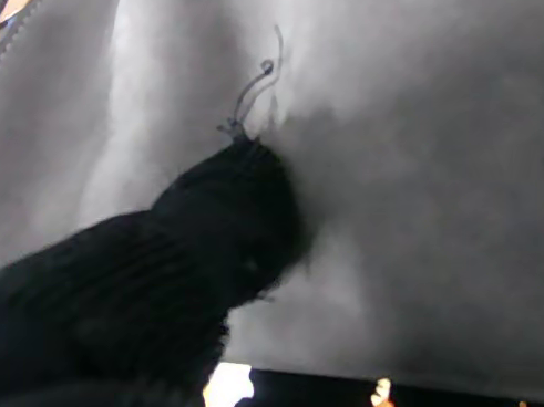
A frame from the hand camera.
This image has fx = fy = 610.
- Please tell me the depth of the point at (482,261) as seen from the camera. In centimetres, please.
- 10.5 cm
- what is distance of the point at (280,29) to the camera
In centimetres, please.
- 12.6 cm
- What is the depth value of the point at (503,48)? In centimetres, please.
- 10.2 cm
- Distance of the point at (488,317) from camera < 20 cm?
- Yes
